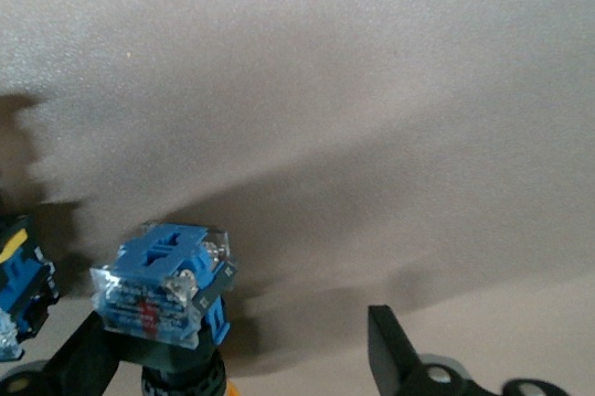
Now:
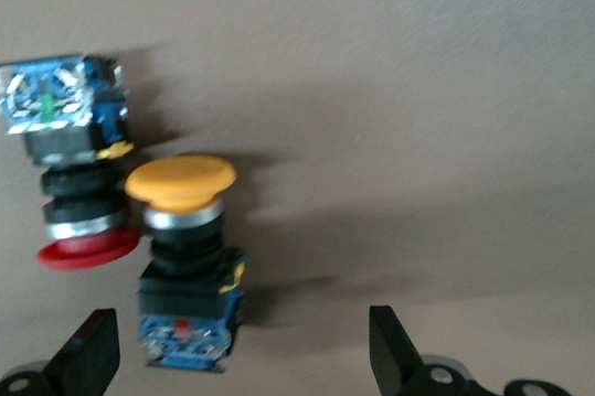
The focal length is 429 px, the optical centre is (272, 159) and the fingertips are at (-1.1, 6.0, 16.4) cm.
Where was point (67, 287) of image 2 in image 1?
out of view
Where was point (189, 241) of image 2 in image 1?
out of view
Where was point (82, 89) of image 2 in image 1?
out of view
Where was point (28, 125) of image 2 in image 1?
out of view
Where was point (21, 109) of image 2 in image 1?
out of view
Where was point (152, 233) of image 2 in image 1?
out of view
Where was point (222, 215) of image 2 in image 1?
out of view
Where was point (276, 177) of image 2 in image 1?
[46, 117]
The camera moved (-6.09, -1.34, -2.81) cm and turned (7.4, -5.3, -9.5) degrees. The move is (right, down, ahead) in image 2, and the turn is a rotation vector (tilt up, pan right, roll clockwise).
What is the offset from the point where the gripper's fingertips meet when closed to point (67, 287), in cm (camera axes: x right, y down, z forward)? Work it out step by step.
In image 1: out of view, so can't triangulate
Depth ≈ 20.2 cm
Right of the camera = (x − centre x) × depth / focal length = (67 − 272) × 20.2 / 429 = -9.7 cm
Down from the camera = (y − centre y) × depth / focal length = (287 − 159) × 20.2 / 429 = 6.0 cm
From the fingertips = (right, down, depth) − fingertips = (-9.7, 6.0, 20.2) − (-1.1, 6.0, 16.4) = (-8.6, 0.0, 3.8) cm
Would the fingertips close on that exact spot? no
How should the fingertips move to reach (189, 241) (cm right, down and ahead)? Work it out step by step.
In image 1: out of view, so can't triangulate
Depth ≈ 15.4 cm
Right of the camera = (x − centre x) × depth / focal length = (189 − 272) × 15.4 / 429 = -3.0 cm
Down from the camera = (y − centre y) × depth / focal length = (241 − 159) × 15.4 / 429 = 2.9 cm
From the fingertips = (right, down, depth) − fingertips = (-3.0, 2.9, 15.4) − (-1.1, 6.0, 16.4) = (-1.9, -3.1, -1.0) cm
Would the fingertips close on that exact spot? no
